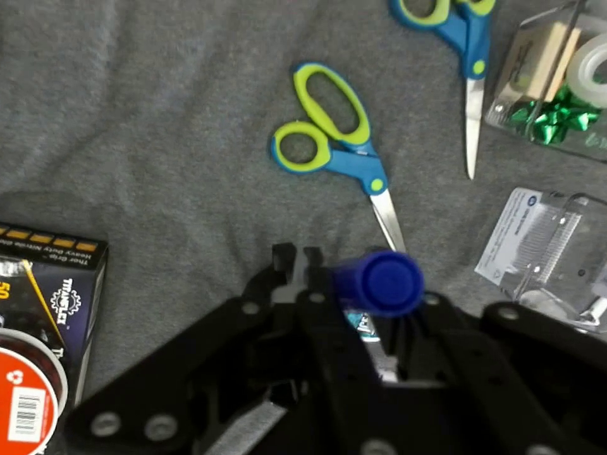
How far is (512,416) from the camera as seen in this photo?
79mm

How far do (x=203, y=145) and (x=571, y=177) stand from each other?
343mm

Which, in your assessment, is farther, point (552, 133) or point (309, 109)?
point (552, 133)

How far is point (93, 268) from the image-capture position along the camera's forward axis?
0.328 metres

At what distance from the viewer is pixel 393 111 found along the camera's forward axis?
400 mm

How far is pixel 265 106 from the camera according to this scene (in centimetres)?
37.3

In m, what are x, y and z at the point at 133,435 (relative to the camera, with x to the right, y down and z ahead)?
(-0.029, 0.036, 0.078)

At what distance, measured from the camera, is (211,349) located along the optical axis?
0.101m

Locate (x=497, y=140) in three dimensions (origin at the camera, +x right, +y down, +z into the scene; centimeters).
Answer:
(17.2, -7.8, 43.0)

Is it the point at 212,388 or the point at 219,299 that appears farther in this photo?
the point at 219,299

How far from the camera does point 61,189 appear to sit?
35.6 centimetres

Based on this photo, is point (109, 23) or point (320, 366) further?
point (109, 23)

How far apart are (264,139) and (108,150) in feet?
0.409

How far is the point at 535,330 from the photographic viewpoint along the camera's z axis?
0.385 ft

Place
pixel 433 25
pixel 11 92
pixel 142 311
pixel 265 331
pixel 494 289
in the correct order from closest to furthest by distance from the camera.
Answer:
pixel 265 331 → pixel 11 92 → pixel 433 25 → pixel 142 311 → pixel 494 289

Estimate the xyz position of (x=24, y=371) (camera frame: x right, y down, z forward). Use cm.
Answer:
(-19.1, 9.9, 30.4)

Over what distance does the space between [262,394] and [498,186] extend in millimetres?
382

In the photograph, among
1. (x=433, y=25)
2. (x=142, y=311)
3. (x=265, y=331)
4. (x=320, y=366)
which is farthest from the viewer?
(x=142, y=311)

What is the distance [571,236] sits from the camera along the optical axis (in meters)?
0.468

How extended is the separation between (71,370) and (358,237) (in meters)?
0.262

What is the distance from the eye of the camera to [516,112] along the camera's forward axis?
15.65 inches

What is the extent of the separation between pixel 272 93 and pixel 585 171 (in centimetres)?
30.6

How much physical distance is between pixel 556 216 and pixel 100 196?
37.0cm
